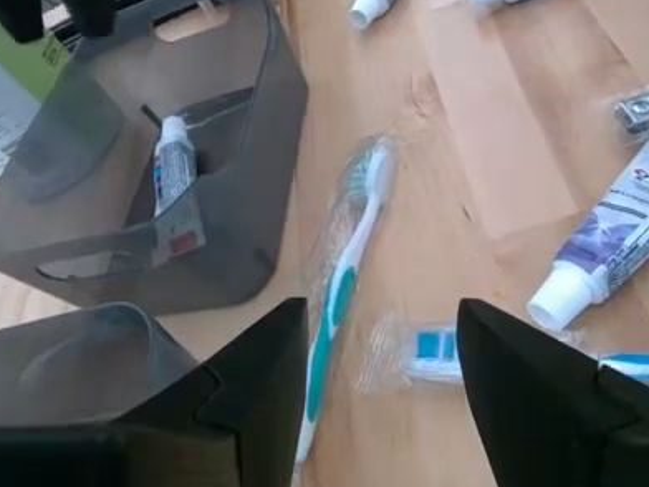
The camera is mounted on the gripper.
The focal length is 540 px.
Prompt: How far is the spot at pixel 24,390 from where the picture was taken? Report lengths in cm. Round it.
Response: about 25 cm

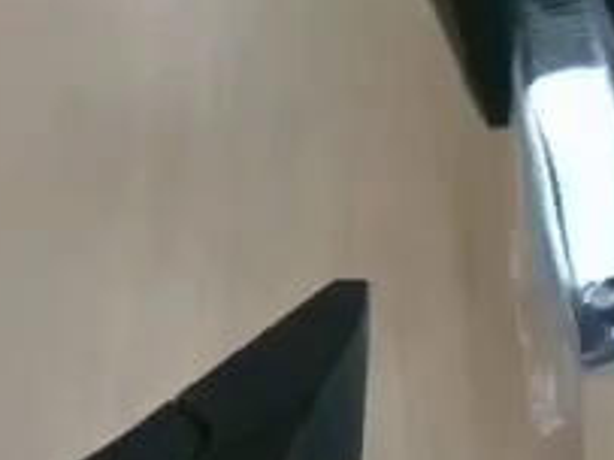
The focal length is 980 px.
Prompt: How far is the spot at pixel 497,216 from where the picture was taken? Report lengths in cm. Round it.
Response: about 20 cm

